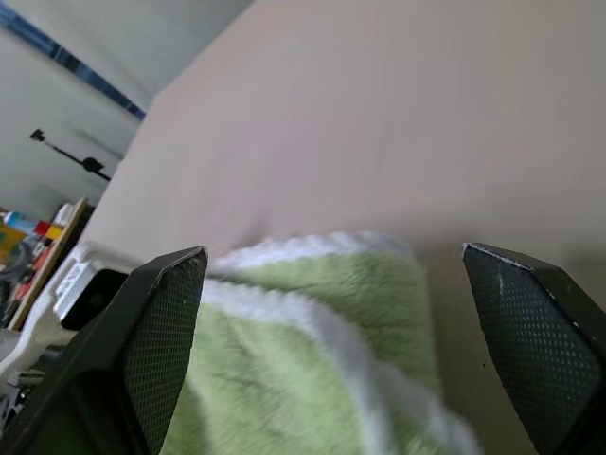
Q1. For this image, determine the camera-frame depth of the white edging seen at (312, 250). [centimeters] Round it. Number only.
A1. 13

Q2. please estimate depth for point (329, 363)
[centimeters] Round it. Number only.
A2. 10

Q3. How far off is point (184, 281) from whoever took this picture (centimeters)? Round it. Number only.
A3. 9

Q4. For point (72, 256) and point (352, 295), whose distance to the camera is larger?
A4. point (72, 256)

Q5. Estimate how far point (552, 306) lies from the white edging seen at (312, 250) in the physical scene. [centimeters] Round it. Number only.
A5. 7

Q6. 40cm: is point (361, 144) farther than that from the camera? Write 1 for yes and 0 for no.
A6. 0

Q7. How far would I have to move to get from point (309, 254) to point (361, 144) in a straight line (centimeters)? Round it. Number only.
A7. 10

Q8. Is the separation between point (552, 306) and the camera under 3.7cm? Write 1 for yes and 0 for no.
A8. 0

